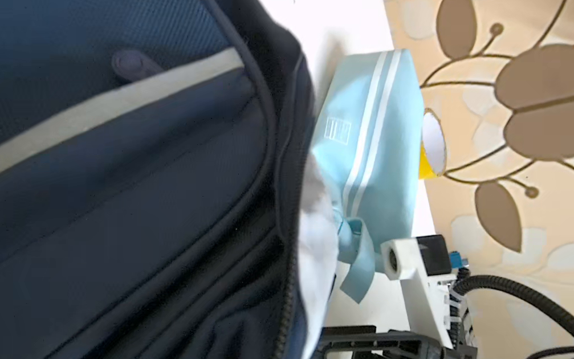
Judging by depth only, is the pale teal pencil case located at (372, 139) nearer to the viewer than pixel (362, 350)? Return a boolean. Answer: false
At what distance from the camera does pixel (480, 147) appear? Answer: Roughly 634 millimeters from the viewpoint.
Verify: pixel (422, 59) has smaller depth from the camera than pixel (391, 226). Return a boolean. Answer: false
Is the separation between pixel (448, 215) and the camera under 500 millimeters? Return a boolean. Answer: false
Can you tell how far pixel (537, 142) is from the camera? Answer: About 591 millimeters.
